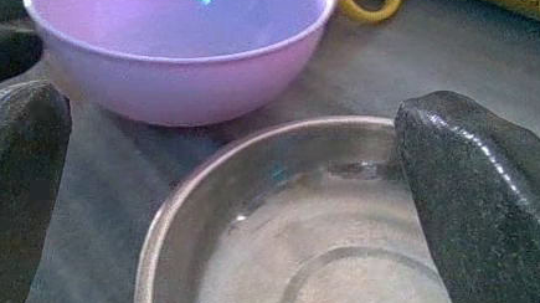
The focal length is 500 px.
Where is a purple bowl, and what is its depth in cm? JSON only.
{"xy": [179, 26], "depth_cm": 29.1}
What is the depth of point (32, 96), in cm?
8.3
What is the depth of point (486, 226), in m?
0.067
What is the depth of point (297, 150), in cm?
20.3
